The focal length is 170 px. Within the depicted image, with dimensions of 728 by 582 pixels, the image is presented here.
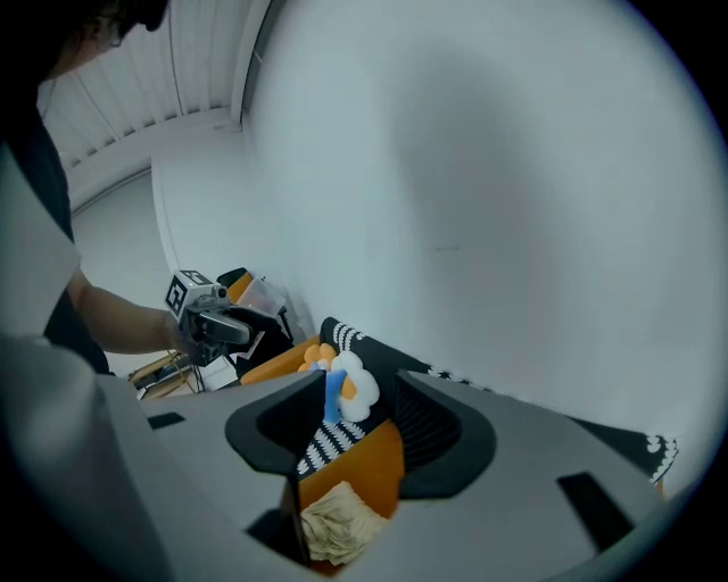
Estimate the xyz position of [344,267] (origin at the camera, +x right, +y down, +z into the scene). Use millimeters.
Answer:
(-79, -79, 724)

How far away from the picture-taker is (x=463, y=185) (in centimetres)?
25.7

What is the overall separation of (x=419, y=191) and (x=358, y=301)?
0.499 meters

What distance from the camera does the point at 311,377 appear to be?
0.284ft

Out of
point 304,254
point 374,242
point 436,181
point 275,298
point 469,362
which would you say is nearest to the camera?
point 436,181

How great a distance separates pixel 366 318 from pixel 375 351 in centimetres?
14.3

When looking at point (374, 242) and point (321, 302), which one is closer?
point (374, 242)

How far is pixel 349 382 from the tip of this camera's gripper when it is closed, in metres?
0.709

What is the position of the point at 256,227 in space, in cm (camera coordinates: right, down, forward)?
(-106.8, -58.8, 153.1)

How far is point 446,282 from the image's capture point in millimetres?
365

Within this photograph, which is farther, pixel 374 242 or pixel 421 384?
pixel 374 242

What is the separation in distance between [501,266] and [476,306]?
10.2 centimetres

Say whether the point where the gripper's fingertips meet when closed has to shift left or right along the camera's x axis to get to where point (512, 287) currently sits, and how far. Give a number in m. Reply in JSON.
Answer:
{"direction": "right", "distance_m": 0.274}

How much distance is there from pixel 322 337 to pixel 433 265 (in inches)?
35.11

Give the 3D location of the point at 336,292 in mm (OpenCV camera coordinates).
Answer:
(-139, 34, 893)

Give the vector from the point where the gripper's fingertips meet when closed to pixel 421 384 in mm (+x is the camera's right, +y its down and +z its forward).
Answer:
(35, -6, -33)

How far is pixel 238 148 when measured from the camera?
1325 millimetres

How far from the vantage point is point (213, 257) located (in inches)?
52.23

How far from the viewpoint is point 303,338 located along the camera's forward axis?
170.3cm

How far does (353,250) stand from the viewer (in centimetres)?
62.2

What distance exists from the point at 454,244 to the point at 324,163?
54.6cm

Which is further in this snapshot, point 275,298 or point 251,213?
point 251,213

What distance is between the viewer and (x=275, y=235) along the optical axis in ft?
5.230

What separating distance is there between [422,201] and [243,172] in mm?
2015

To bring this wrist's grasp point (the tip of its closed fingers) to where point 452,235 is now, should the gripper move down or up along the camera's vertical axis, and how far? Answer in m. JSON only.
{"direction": "up", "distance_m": 0.154}

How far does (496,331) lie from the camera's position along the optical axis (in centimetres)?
30.0

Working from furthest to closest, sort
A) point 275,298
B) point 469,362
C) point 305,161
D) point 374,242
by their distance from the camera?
point 275,298
point 305,161
point 374,242
point 469,362
